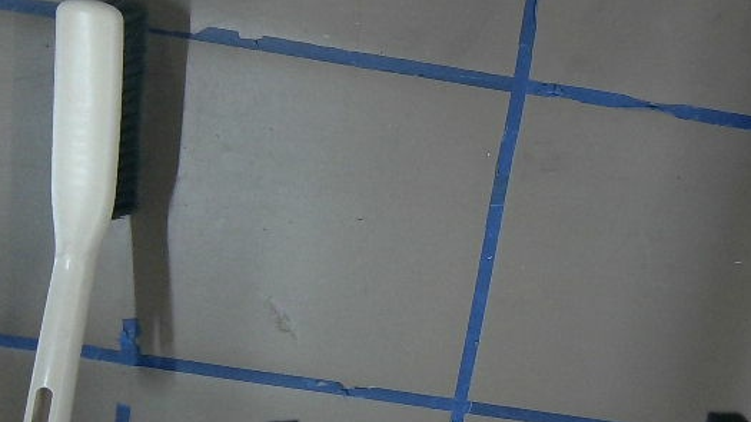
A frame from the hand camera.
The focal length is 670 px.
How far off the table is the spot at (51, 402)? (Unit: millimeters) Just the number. 71
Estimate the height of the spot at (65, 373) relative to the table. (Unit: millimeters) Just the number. 71
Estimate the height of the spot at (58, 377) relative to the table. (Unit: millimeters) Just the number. 73
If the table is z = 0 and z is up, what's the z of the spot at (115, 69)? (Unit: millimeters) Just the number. 45
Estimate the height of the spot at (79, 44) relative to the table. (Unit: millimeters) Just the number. 49
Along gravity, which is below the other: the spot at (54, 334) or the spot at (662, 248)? spot at (662, 248)
